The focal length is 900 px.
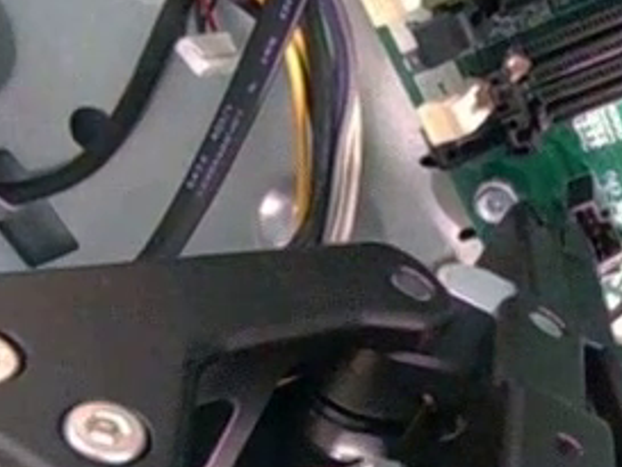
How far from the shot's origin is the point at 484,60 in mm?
150

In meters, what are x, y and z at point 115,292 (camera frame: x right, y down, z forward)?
(-0.019, 0.006, 0.092)

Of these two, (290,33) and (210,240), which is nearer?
(290,33)

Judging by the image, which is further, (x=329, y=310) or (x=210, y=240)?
(x=210, y=240)

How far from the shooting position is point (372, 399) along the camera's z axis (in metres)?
0.110

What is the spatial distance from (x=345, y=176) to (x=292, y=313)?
7.0cm

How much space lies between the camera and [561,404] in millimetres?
95

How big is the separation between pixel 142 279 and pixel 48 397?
0.021 meters

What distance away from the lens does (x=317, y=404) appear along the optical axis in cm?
11.0

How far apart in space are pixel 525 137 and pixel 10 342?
0.093 m

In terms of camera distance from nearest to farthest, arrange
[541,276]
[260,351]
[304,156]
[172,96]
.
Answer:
[260,351], [541,276], [304,156], [172,96]

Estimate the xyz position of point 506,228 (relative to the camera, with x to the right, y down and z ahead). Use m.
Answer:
(0.034, -0.001, 0.153)

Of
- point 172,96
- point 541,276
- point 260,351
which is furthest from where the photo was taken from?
point 172,96

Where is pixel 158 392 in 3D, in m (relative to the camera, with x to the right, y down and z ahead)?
(-0.013, 0.014, 0.081)

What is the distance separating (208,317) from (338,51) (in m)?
0.074

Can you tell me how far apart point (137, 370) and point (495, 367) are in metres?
0.042

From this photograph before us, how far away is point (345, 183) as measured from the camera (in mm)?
167

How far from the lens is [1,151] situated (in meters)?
0.203

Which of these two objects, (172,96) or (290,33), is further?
(172,96)

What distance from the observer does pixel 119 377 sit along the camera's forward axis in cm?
8.1

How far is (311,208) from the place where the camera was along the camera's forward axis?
161 millimetres

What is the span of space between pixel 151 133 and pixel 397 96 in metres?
0.053

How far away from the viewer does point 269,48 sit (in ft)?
0.496
